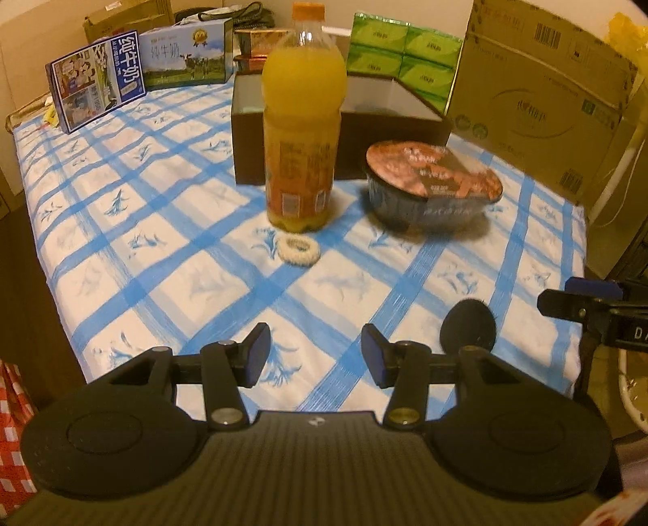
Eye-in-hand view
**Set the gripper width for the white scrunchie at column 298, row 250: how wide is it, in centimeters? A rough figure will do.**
5 cm.

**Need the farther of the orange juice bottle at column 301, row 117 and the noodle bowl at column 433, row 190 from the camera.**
The noodle bowl.

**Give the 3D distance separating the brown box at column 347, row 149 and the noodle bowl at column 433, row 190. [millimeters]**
153 mm.

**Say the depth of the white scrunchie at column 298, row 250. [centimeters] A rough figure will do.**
36 cm.

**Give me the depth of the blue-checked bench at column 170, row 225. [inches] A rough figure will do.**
15 in.

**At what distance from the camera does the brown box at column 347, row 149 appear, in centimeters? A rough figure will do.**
43 cm.

